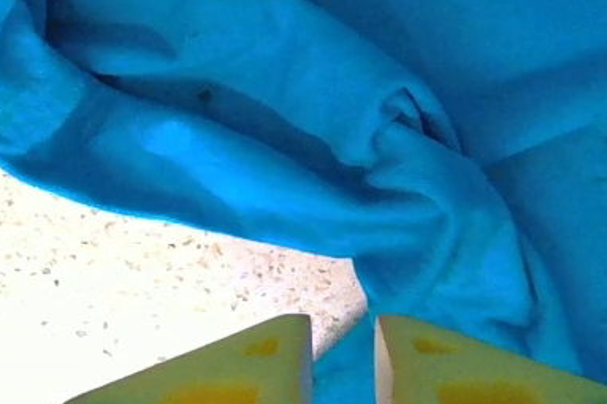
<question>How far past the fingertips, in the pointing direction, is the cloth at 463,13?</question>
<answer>5.4in.</answer>
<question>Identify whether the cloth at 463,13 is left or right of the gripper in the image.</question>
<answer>Right.</answer>
